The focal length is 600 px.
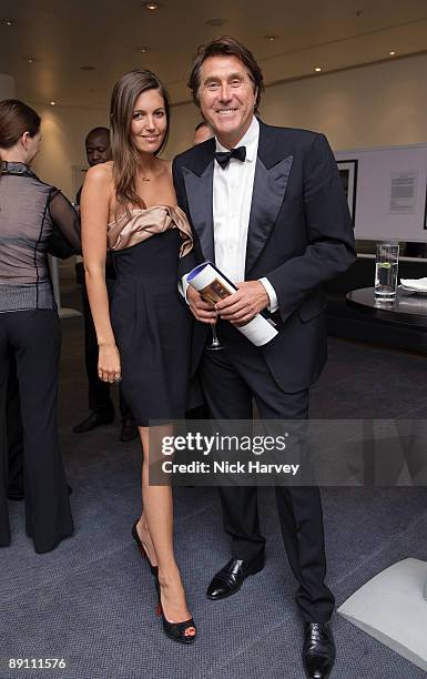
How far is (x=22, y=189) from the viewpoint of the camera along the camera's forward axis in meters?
2.15

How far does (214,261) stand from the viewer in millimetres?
1716

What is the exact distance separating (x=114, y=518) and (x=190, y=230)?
1.38 metres

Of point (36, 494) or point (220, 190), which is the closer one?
point (220, 190)

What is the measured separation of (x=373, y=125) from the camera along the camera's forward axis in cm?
877

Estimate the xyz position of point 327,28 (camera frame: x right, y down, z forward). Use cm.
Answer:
(132, -360, 699)

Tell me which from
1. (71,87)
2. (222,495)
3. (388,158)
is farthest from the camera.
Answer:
(71,87)

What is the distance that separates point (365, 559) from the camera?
87.3 inches

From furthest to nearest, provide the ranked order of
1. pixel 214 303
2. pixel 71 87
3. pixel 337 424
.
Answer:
pixel 71 87 > pixel 337 424 > pixel 214 303

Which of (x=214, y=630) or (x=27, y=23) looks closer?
(x=214, y=630)

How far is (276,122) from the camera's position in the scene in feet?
33.5

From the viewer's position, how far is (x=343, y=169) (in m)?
5.67

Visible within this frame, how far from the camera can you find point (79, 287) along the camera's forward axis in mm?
10086

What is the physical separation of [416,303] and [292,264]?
69 centimetres

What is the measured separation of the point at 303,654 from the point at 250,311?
0.98 metres

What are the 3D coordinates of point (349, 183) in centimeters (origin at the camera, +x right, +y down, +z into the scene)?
(128, -146, 565)

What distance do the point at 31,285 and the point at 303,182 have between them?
3.67 feet

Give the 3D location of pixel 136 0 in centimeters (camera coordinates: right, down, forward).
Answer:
(-77, -341, 609)

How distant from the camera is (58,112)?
1288cm

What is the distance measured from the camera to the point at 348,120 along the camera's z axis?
29.8 ft

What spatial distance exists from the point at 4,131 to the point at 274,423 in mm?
1404

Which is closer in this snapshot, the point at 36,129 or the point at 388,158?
the point at 36,129

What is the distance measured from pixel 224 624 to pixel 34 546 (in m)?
0.86
